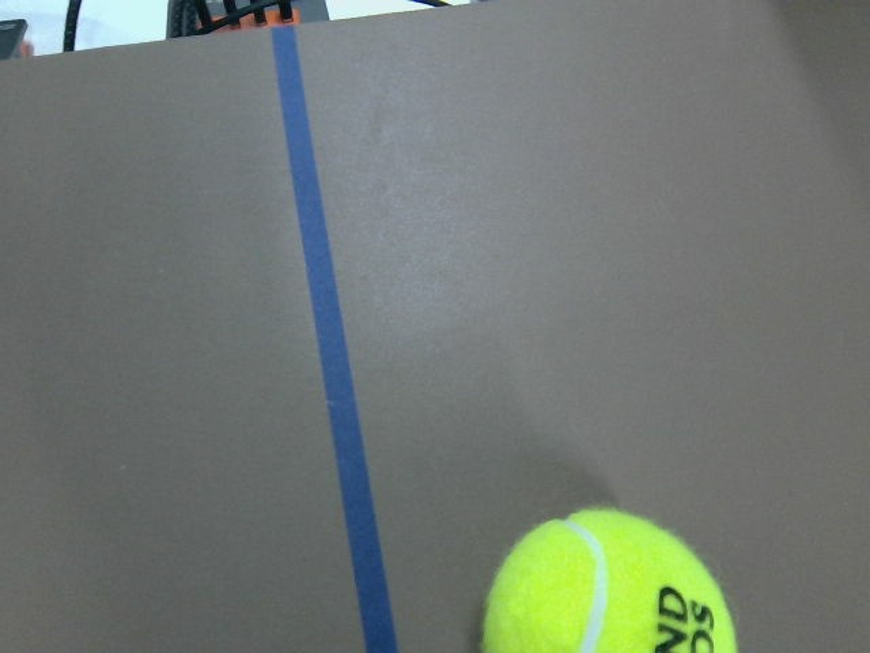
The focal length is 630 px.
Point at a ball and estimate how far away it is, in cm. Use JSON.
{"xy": [611, 587], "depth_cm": 15.3}
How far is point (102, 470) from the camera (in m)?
0.202
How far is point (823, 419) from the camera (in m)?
0.237
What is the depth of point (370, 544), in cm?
20.4
